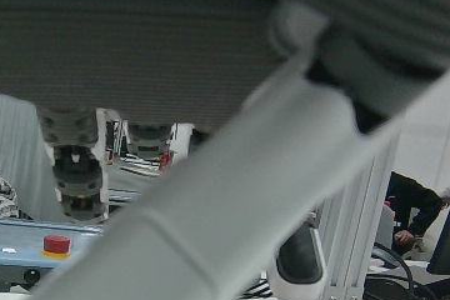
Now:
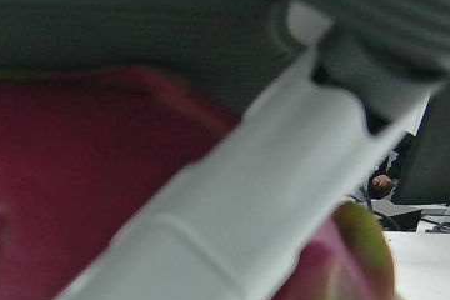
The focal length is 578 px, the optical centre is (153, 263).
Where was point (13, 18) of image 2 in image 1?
on the gripper
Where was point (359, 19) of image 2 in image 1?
on the gripper
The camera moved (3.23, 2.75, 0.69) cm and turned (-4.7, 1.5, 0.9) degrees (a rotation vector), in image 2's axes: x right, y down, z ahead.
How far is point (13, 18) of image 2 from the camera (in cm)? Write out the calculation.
Same point in image 1: it moves with the camera, so can't triangulate
Depth ≈ 8.4 cm
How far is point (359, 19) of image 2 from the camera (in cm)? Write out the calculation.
Same point in image 1: it moves with the camera, so can't triangulate
Depth ≈ 6.3 cm
